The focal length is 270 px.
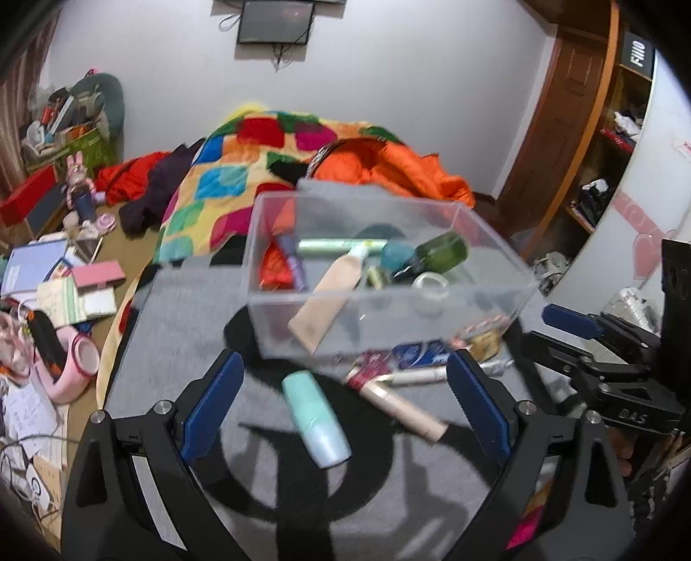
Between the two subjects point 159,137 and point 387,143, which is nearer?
point 387,143

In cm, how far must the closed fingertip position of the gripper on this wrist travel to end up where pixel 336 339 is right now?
7.2

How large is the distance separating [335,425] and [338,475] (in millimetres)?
35

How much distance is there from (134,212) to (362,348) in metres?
0.812

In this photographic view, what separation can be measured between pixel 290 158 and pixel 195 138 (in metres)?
1.175

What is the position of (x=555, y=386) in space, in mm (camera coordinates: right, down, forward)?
(231, 119, 208)

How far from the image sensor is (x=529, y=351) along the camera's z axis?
0.453ft

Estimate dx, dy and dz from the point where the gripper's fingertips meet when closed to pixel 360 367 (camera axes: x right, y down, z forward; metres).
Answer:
(0.012, 0.037, 0.075)

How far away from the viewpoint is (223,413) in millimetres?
82

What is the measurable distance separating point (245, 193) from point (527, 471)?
24.42 inches

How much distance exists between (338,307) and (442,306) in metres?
0.083

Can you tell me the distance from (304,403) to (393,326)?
8.9 centimetres

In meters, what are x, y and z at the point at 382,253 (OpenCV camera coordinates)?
(0.043, -0.030, 0.311)

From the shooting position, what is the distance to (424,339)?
229 millimetres

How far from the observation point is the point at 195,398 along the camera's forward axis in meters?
0.071

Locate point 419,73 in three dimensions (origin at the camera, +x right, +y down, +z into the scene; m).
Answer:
(0.488, -1.377, 1.332)

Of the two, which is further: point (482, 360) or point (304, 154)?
point (304, 154)

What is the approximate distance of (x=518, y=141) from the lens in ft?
5.896

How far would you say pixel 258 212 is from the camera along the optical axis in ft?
0.767

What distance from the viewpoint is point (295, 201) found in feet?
0.922

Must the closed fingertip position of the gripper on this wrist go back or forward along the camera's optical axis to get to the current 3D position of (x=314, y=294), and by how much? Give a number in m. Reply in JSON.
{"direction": "forward", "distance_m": 0.033}

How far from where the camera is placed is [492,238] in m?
0.268

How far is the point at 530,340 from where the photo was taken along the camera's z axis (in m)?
0.139

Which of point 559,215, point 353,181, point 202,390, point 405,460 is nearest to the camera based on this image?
point 202,390

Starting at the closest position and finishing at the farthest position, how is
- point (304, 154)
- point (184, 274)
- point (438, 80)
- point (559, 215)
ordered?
point (184, 274), point (304, 154), point (559, 215), point (438, 80)

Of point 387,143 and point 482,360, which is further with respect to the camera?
point 387,143

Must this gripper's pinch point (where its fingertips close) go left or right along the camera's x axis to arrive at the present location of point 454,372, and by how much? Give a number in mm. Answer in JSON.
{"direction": "right", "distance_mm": 46}
